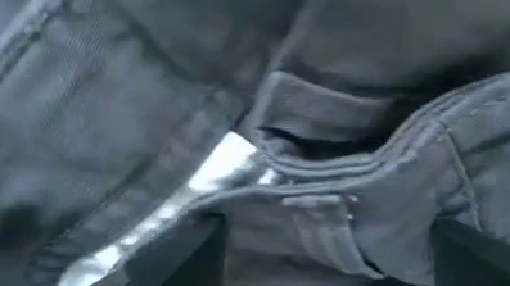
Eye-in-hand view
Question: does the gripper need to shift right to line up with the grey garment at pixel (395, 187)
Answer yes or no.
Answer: yes

